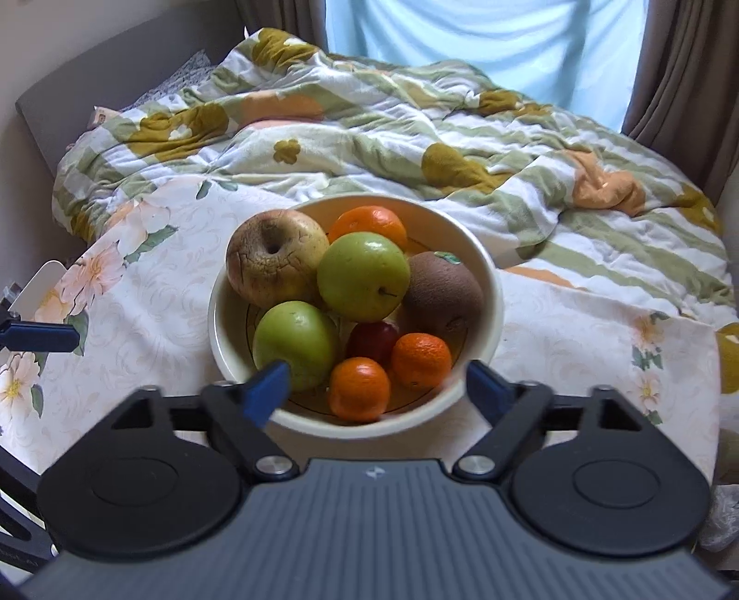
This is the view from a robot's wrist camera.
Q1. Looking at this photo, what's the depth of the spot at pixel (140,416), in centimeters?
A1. 7.3 centimeters

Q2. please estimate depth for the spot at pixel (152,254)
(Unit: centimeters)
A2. 29.5 centimeters

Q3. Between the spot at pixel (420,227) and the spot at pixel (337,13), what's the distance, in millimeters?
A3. 1454 millimeters

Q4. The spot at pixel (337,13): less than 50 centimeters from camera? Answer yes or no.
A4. no

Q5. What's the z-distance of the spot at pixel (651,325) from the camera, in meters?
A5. 0.221 meters

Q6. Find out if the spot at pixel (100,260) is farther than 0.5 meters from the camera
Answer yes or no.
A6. no

